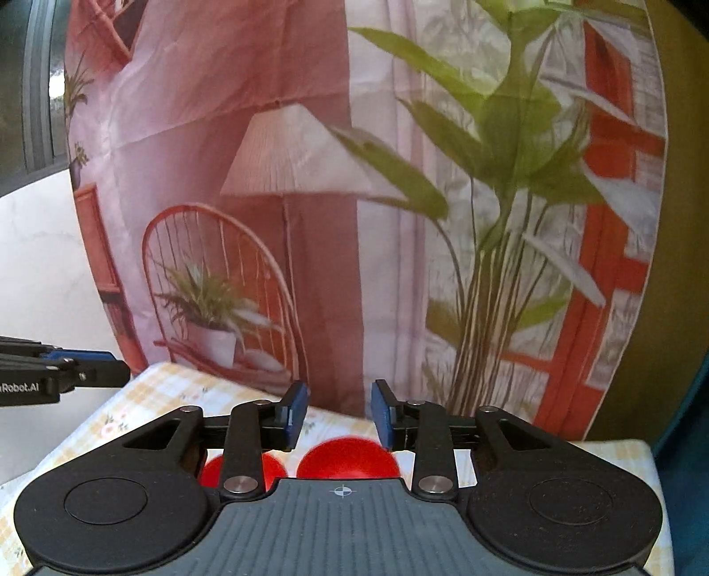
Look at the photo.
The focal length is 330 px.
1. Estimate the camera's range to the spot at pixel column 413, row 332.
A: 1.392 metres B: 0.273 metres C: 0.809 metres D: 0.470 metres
D
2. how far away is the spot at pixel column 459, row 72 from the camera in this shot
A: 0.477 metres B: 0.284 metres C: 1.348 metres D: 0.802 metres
B
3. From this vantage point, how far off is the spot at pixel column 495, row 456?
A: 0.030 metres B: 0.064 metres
B
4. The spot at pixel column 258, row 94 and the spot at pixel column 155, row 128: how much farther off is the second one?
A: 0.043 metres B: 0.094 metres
B
